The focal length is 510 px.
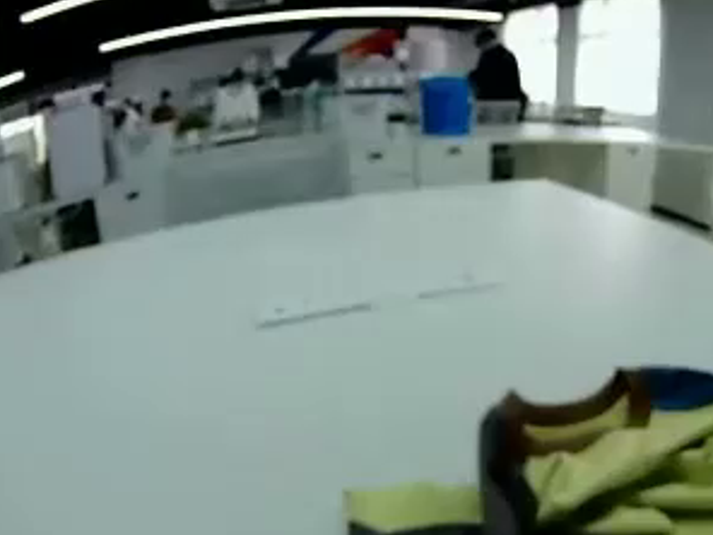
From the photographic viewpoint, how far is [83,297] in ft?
2.424

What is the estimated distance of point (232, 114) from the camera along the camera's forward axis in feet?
18.867

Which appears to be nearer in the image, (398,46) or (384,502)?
(384,502)

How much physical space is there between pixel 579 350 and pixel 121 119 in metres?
5.093

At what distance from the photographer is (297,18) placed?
6.039 metres

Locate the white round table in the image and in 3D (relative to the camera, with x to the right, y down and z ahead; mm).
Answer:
[169, 425], at (-158, 119, 387)

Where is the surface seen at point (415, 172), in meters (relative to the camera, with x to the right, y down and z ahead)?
(0.283, -0.485, 2.565)

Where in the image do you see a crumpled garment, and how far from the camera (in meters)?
(615, 521), 0.211 meters

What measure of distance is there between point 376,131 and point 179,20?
4604mm

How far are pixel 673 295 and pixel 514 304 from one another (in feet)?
0.681

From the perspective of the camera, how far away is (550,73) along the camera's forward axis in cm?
572.3

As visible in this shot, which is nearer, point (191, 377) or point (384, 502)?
point (384, 502)

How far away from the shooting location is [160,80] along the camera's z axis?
5.951 m

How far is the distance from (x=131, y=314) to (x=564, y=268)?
0.578 meters

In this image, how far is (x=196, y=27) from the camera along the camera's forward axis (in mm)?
5785

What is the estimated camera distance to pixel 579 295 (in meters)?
0.553

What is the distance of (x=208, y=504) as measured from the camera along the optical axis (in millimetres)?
297

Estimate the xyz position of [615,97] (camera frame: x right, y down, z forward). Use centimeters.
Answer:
(270.8, -201.1, 495.3)

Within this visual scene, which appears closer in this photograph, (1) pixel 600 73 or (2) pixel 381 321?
(2) pixel 381 321
